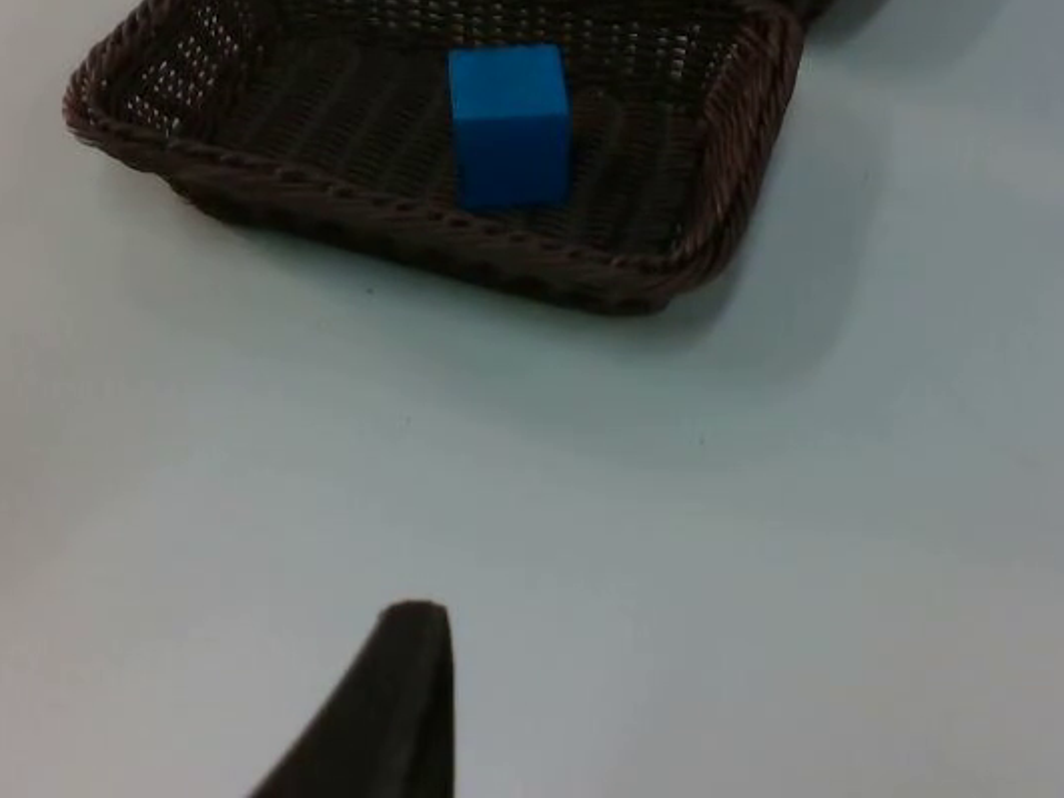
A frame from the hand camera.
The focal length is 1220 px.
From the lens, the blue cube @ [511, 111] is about 511mm away.
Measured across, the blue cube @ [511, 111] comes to 49mm.
